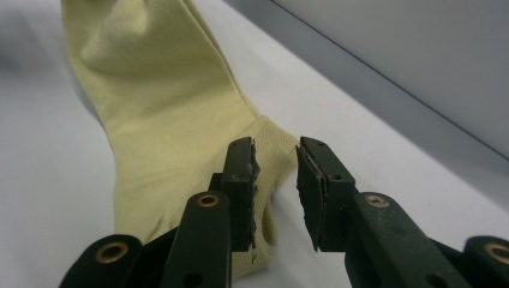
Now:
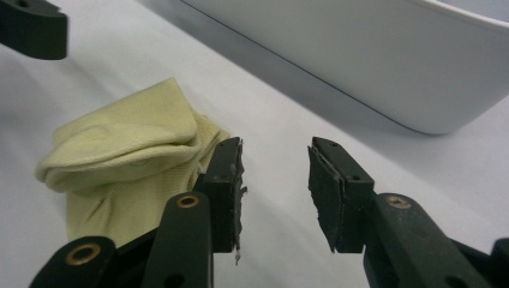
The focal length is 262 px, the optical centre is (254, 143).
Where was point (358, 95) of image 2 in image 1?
[462, 121]
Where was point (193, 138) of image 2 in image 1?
moved
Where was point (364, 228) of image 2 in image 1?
on the gripper
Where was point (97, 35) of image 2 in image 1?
hidden
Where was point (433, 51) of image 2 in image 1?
out of view
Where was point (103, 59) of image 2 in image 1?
hidden
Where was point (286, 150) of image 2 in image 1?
[371, 180]
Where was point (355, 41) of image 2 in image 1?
[491, 59]
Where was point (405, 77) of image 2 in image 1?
out of view
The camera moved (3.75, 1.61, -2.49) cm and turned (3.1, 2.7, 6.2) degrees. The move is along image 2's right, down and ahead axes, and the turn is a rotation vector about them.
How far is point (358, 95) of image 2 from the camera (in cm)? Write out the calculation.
Match in image 1: (462, 121)
Lens distortion: small
With the camera's turn undone = (462, 121) rotated by (-3.1, -2.7, -6.2) degrees = (439, 115)
Disparity in x = 439 - 358 = 81 px
Pixels from centre = 439 - 254 = 185 px
Depth = (focal length * move right - pixels from centre * move ahead) / disparity = (262 * 3.75 - 185 * (-2.49)) / 81 = (982.5 - (-460.65)) / 81 = 1443.15 / 81 = 17.8 cm
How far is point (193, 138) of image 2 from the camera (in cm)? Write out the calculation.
Match in image 1: it moved, so can't triangulate
Estimated depth ≈ 13.9 cm
